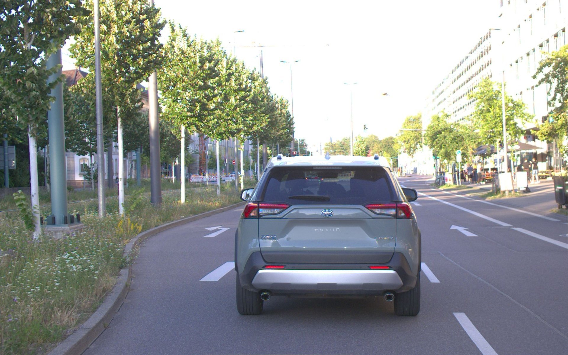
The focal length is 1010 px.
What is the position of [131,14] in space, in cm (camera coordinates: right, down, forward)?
(-397, -417, 2676)

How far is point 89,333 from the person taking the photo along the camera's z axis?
8.99 meters

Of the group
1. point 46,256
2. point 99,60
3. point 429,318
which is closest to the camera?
point 429,318

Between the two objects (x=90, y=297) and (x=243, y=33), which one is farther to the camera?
(x=243, y=33)

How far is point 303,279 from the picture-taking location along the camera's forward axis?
8854mm

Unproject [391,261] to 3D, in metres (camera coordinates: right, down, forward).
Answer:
(0.96, 0.77, 8.89)

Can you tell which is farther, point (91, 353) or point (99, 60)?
point (99, 60)

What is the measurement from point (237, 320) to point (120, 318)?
1.34 metres

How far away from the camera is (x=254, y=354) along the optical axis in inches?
336

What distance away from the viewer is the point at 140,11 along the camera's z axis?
27148mm

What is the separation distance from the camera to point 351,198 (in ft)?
34.4

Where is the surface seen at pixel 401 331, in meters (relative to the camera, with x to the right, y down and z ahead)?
(1.14, 1.50, 9.69)

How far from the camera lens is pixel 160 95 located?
32.2 m

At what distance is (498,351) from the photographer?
28.4 feet

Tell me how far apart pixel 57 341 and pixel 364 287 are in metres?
2.65

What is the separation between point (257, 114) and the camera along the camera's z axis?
47.9 meters

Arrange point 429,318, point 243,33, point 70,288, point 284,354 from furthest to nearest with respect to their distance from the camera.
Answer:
1. point 243,33
2. point 70,288
3. point 429,318
4. point 284,354

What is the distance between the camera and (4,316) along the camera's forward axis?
8922 mm

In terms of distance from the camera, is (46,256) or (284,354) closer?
(284,354)

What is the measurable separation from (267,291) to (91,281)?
3.14 m

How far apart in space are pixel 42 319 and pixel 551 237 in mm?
17092

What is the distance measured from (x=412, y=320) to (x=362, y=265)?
88cm

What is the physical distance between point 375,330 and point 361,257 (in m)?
1.20
